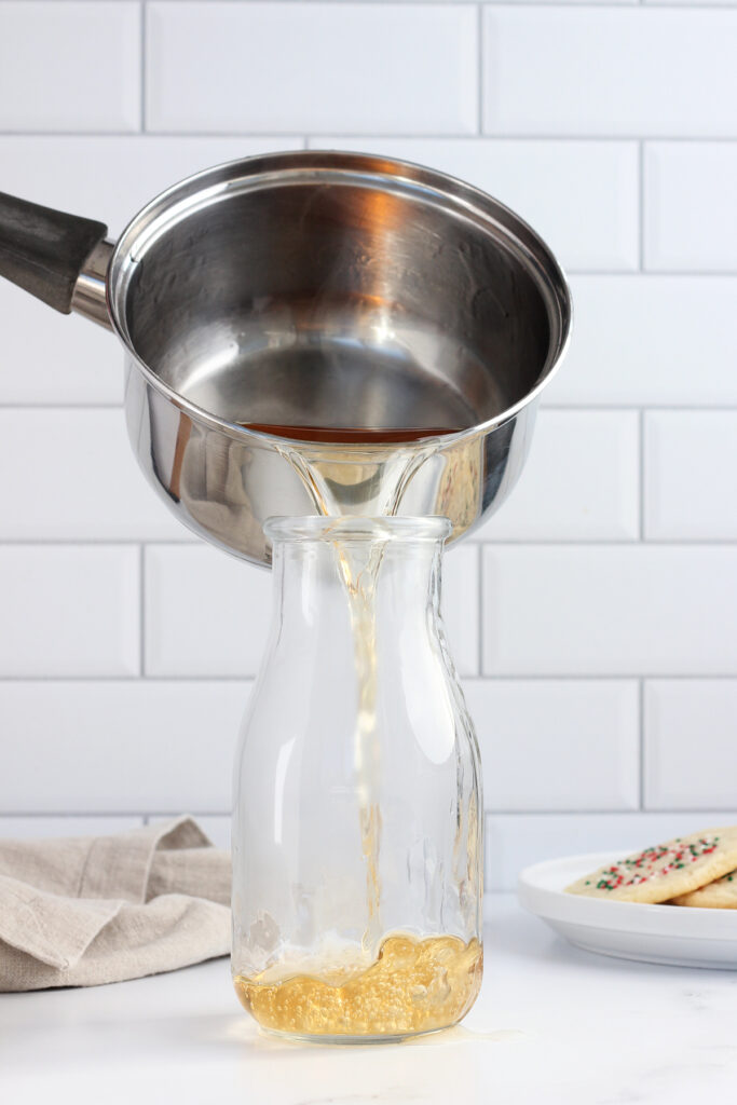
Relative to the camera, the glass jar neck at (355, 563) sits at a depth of fifty centimetres.
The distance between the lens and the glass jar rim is forty-nine centimetres.
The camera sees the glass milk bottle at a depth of forty-nine centimetres.
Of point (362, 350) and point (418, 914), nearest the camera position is point (418, 914).
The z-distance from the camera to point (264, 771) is fifty centimetres.
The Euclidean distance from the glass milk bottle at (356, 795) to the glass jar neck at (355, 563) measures six centimetres.
